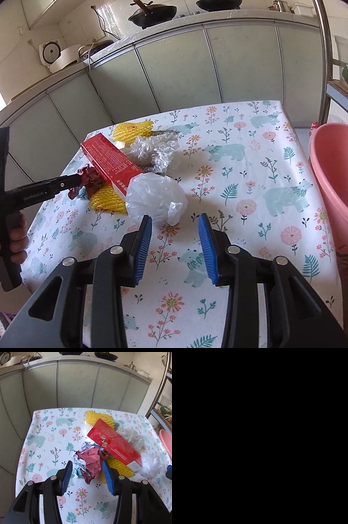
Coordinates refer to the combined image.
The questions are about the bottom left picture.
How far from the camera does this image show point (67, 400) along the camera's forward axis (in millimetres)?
820

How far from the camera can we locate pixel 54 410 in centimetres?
26.5

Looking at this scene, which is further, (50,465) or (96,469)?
(50,465)

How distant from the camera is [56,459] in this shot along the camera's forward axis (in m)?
0.165

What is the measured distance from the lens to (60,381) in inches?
25.12

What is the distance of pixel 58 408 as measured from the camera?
271 mm

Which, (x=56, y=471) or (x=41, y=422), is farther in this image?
(x=41, y=422)

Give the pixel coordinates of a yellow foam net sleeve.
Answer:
(116, 467)

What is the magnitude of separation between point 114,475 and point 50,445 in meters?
0.159

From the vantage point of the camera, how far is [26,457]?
14.9cm

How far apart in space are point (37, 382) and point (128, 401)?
3.726ft

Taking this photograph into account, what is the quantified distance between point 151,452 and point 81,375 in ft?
2.729

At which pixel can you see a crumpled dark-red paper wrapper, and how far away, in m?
[93,464], 0.121 m

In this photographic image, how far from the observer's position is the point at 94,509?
104 mm

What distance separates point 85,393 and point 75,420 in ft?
2.258

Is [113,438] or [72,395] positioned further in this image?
[72,395]

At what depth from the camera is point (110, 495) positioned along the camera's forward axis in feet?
0.407

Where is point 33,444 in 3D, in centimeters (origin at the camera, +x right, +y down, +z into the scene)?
(-13.2, 1.4, 17.6)

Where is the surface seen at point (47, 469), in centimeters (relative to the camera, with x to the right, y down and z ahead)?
(-7.9, 6.3, 14.6)
